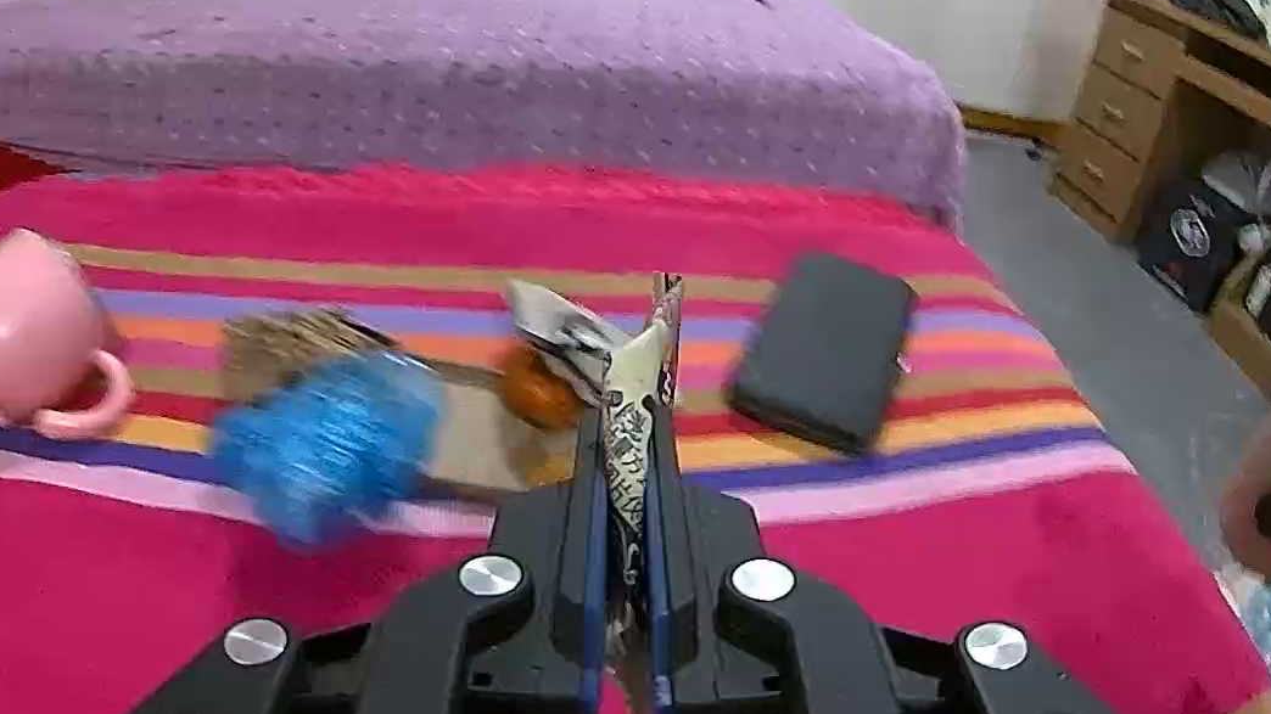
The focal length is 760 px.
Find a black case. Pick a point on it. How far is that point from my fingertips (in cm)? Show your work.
Where the fingertips would meet: at (621, 444), depth: about 13.1 cm
Black case: at (826, 352), depth: about 38.0 cm
Forward = object depth - fingertip depth = 38.0 - 13.1 = 24.9 cm
Right of the fingertips: about 10.6 cm
Down from the fingertips: about 1.9 cm
Total distance = sqrt(forward^2 + right^2 + down^2) = sqrt(24.9^2 + 10.6^2 + 1.9^2) = 27.1 cm
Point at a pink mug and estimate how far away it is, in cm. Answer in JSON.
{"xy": [28, 346], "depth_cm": 24.9}
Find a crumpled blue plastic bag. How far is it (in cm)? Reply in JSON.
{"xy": [326, 443], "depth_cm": 24.0}
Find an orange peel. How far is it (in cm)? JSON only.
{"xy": [546, 388], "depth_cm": 31.9}
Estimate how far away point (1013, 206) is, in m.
2.05
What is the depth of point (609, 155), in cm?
105.9
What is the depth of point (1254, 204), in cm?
150.2
